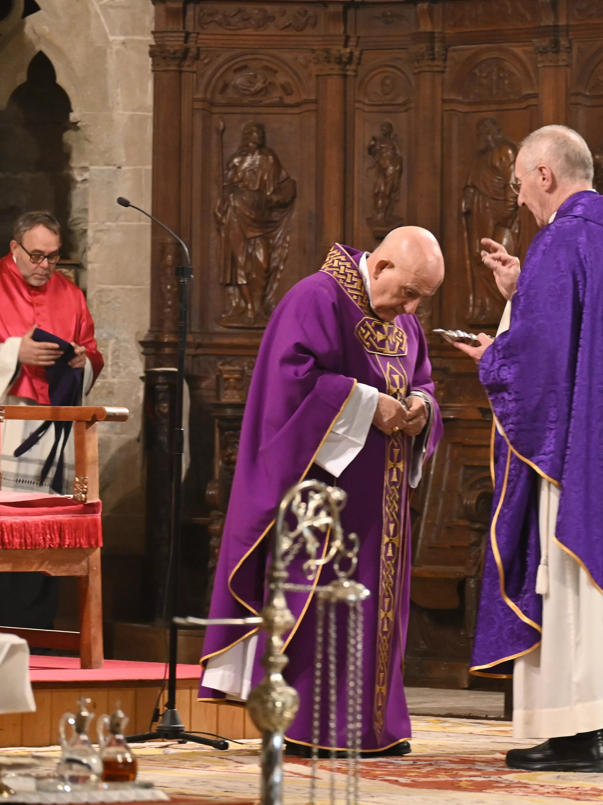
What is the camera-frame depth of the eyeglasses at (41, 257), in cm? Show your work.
Edges: (29, 258), (60, 258)
True size parallel to the image plane ≈ 10.9 cm
Size in pixels = 60 - 29 = 31 px
Focal length ≈ 5000 px
Distance = focal length · true size / size in pixels = 5000 · 10.9 / 31 = 1758.1 cm
